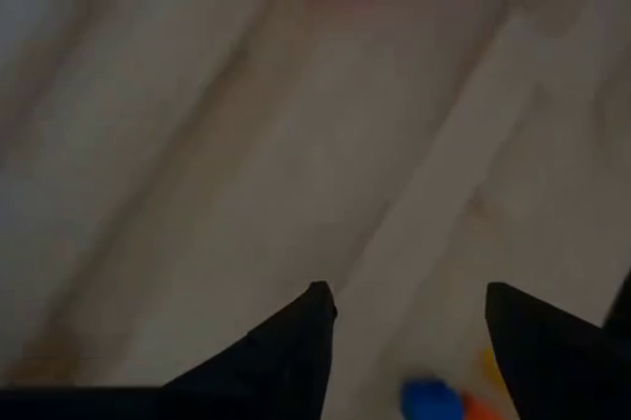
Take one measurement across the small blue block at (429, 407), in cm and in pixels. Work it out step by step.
Physical size ≈ 4.0 cm
Opposite edges: (402, 407), (463, 407)
Size in pixels = 463 - 402 = 61 px
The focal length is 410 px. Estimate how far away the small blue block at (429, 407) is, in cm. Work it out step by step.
Distance = focal length * physical size / size in pixels = 410 * 4.0 / 61 = 26.9 cm
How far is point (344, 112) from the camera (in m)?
0.265
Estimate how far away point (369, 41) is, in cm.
26.9
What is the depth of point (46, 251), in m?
0.225
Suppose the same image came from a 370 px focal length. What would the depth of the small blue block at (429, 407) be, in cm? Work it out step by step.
Distance = focal length * physical size / size in pixels = 370 * 4.0 / 61 = 24.3 cm
